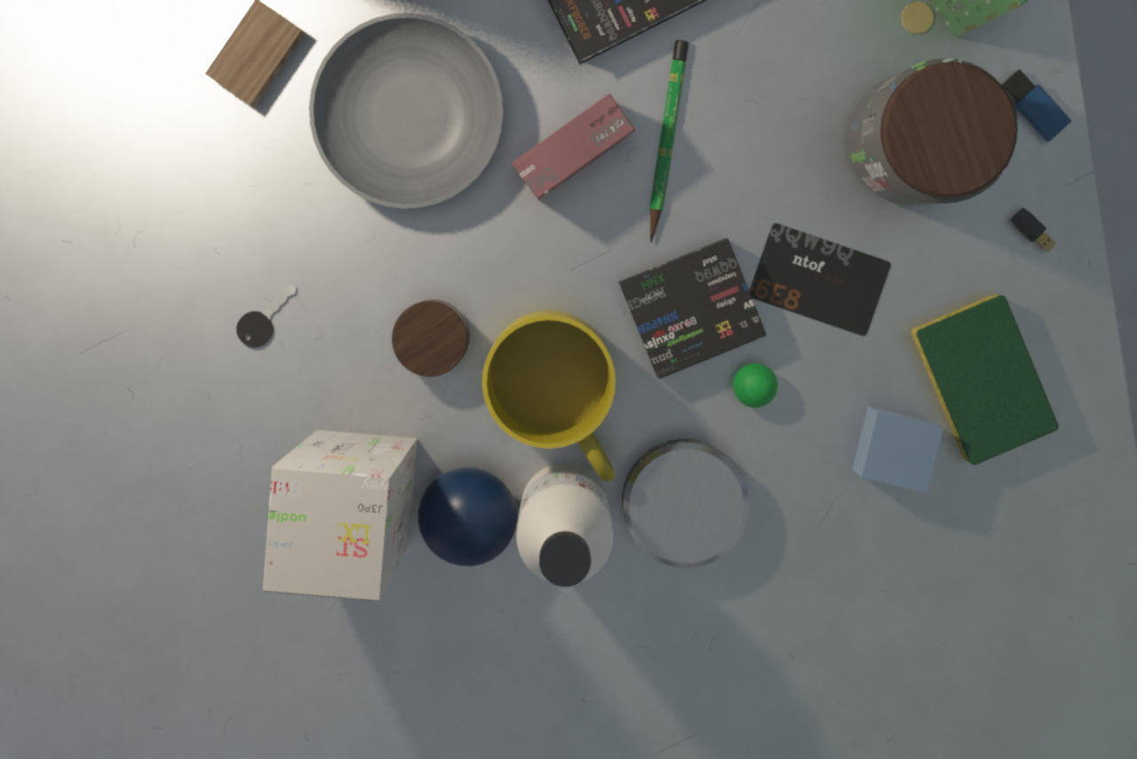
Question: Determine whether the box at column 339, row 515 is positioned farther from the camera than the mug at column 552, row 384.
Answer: nope

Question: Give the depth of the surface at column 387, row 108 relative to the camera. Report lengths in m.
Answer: about 1.38 meters

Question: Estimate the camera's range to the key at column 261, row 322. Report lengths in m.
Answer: about 1.39 meters

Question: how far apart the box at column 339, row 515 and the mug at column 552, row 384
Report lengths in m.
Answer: about 0.25 meters

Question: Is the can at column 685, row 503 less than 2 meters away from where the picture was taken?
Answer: yep

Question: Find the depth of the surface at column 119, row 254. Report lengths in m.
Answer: about 1.39 meters

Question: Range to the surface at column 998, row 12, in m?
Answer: about 1.24 meters

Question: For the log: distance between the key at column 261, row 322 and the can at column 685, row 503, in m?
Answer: about 0.31 meters

